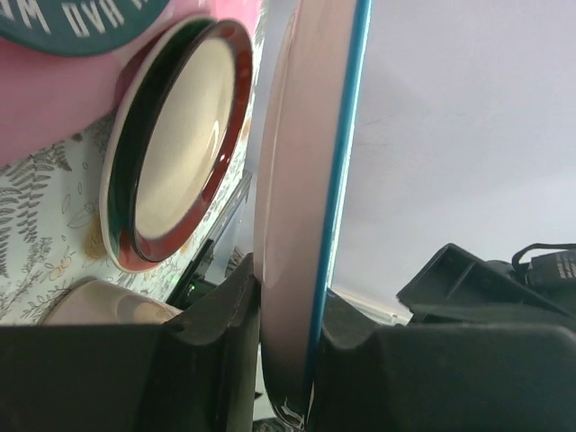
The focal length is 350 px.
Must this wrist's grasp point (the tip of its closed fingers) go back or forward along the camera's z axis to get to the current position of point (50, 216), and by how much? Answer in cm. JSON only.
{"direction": "forward", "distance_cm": 5.5}

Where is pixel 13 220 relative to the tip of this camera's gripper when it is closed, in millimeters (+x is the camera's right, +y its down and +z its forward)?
(-136, -18, 30)

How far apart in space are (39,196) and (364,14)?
0.639 ft

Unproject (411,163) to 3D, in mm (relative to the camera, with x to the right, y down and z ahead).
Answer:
(226, -97, 609)

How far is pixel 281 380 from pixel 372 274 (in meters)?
0.781

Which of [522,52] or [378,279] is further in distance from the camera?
[378,279]

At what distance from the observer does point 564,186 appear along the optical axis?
557 millimetres

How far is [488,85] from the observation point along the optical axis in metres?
0.496

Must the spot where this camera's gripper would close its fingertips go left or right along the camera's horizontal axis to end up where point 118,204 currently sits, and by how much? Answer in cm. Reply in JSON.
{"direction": "left", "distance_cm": 10.0}

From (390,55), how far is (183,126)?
366mm

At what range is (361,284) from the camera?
2.850 feet

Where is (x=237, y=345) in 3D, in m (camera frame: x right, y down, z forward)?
(-0.008, 0.022, 0.063)

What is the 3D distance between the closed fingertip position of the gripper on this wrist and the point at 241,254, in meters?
0.783

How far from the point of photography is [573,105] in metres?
0.482

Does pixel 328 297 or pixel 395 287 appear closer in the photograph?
pixel 328 297

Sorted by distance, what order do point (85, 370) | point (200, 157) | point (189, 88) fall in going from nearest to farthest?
point (85, 370) → point (189, 88) → point (200, 157)

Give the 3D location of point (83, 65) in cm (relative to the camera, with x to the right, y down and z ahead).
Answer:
(-9.3, -7.2, 16.4)

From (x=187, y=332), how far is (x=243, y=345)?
0.037ft

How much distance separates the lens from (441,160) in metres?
0.590

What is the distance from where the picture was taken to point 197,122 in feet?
0.990

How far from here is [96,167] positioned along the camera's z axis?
0.757 feet

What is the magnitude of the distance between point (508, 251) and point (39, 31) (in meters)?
0.769

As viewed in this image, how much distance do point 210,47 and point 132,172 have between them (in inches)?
4.63

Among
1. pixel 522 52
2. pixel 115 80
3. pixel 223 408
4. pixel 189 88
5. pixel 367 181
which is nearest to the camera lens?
pixel 223 408

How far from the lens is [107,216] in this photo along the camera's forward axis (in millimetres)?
214

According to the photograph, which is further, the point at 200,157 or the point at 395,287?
the point at 395,287

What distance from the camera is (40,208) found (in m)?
0.195
